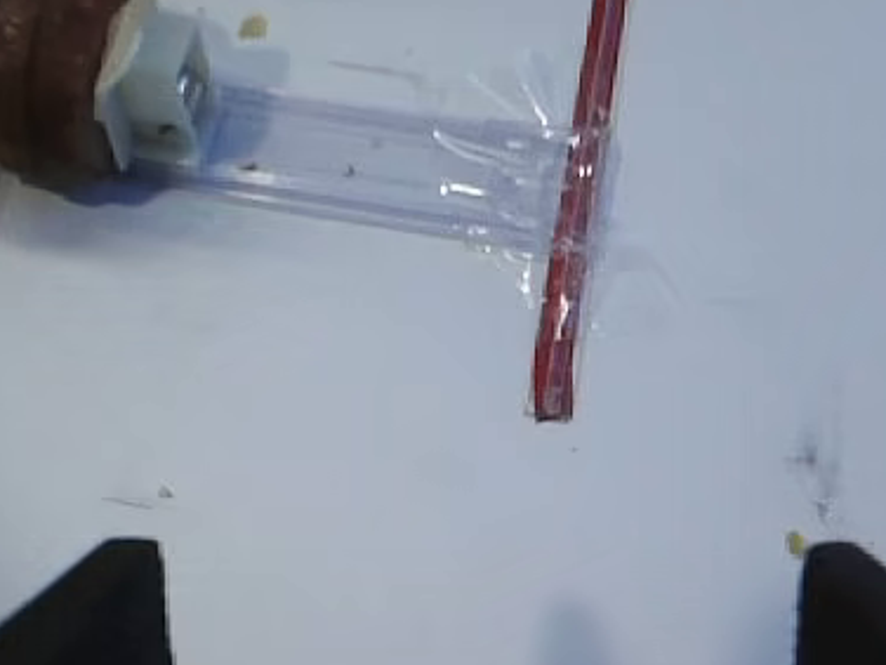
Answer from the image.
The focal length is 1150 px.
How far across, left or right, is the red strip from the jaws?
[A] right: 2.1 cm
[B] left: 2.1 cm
A
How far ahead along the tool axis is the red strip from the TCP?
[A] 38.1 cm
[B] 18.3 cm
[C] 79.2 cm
B
